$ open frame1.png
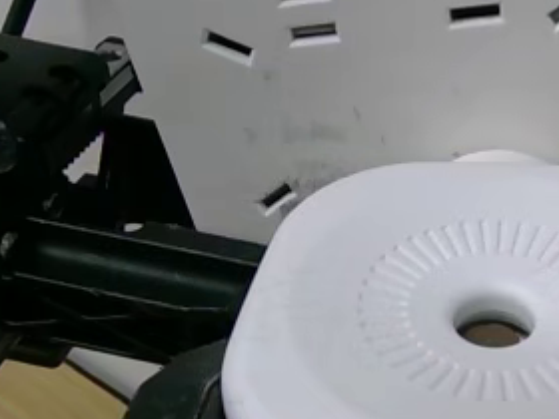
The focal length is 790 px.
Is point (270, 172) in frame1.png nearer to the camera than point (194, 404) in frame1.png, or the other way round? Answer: Point (194, 404) in frame1.png
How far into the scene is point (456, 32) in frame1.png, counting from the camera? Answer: 106 mm
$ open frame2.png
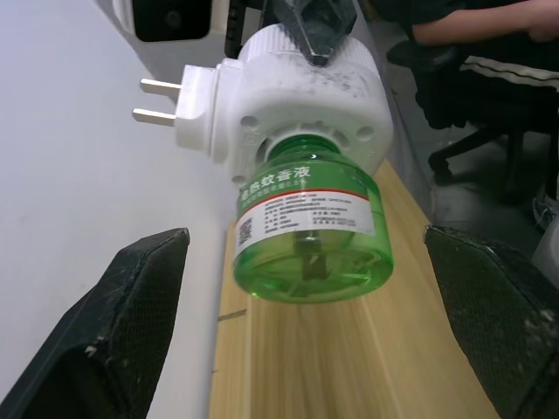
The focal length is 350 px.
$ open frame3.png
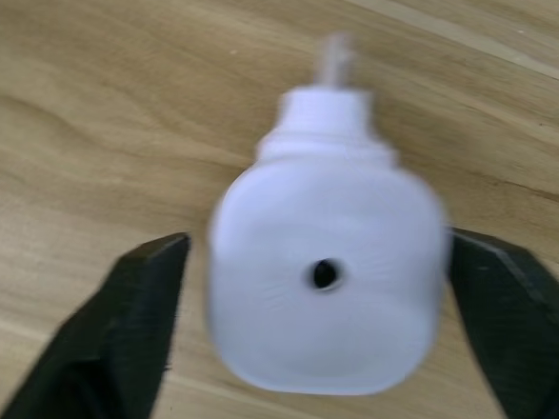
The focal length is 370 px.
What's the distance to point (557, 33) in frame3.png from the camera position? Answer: 113 mm
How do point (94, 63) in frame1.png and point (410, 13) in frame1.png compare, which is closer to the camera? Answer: Point (410, 13) in frame1.png
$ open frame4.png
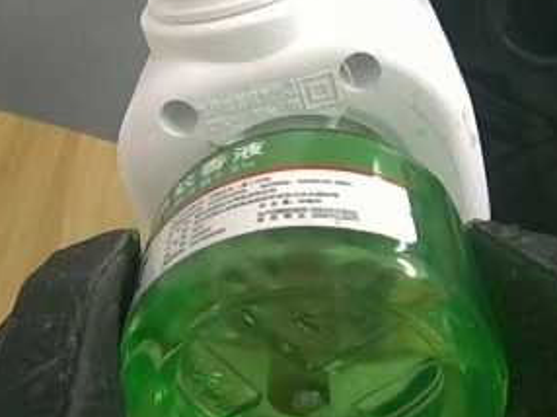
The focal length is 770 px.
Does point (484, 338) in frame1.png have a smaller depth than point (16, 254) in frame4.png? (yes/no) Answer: Yes
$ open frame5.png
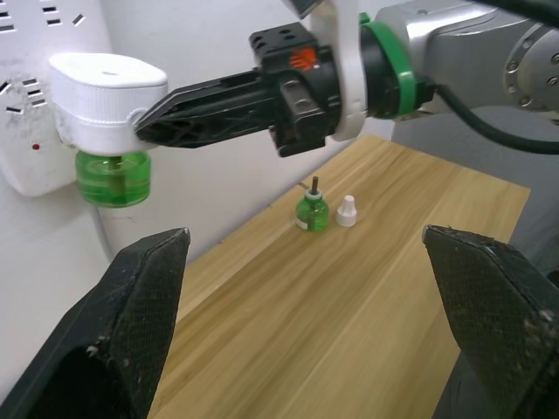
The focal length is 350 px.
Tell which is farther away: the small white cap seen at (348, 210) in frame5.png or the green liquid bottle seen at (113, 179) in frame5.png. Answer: The small white cap
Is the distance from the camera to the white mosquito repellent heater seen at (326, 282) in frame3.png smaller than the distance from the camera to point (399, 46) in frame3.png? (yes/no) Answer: Yes
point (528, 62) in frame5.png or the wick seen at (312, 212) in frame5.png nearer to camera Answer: Point (528, 62) in frame5.png
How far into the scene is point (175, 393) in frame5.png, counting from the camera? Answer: 320 mm
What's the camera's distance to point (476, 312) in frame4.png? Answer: 82 mm
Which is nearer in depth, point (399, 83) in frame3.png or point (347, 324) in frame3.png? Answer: Point (347, 324) in frame3.png
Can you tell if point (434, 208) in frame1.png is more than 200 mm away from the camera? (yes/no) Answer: No
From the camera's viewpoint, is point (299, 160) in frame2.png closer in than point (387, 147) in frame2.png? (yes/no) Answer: Yes
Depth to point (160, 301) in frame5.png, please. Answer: 78 mm
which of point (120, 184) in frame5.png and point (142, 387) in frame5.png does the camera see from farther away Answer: Point (120, 184) in frame5.png
